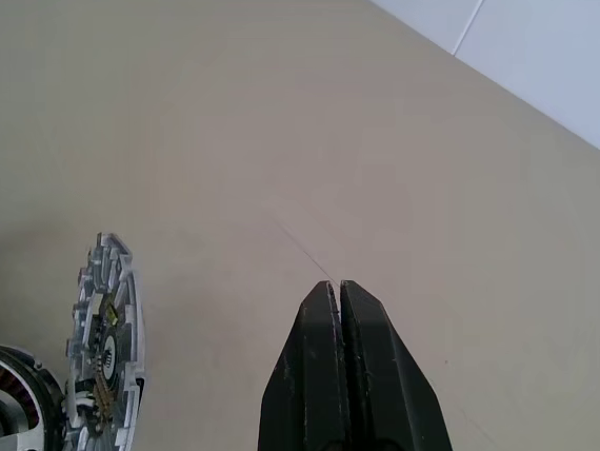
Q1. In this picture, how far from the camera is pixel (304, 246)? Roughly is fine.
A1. Approximately 0.28 metres.

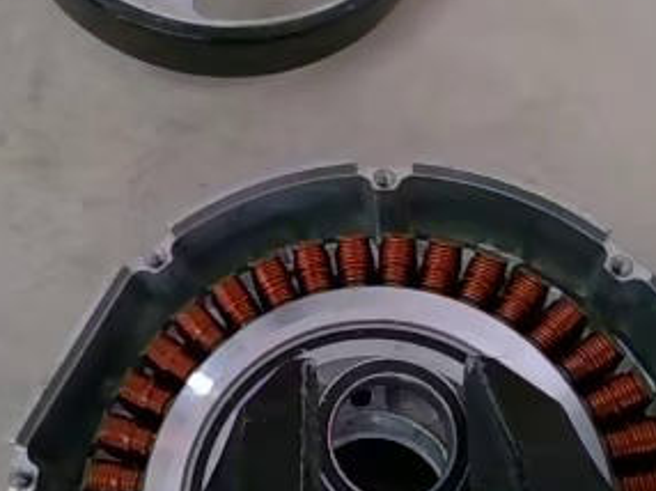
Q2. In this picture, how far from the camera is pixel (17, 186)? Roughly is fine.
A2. Approximately 0.16 metres.

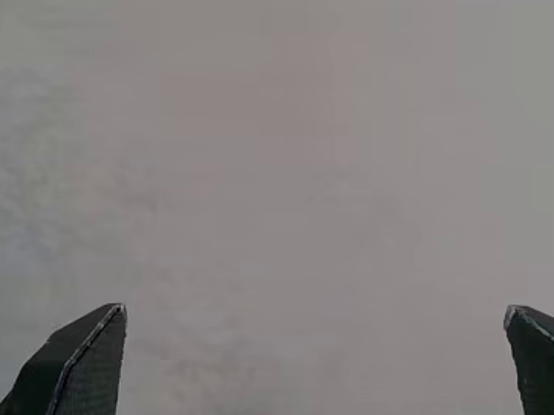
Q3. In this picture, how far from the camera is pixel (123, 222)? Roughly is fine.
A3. Approximately 0.18 metres.

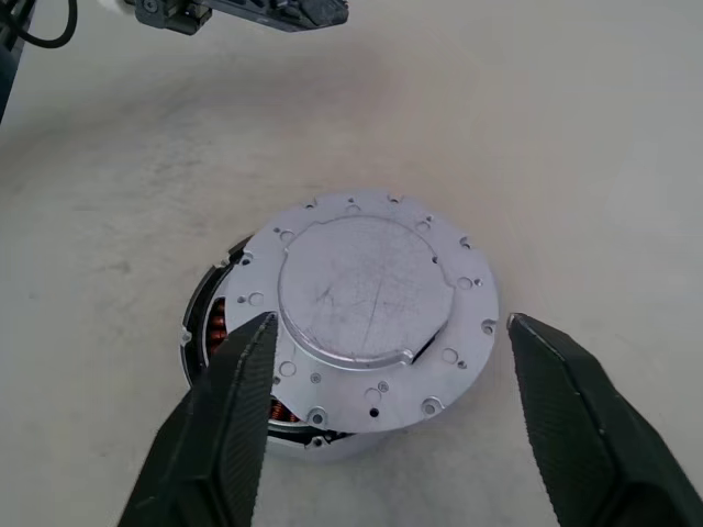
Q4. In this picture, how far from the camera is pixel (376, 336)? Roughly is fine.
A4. Approximately 0.14 metres.

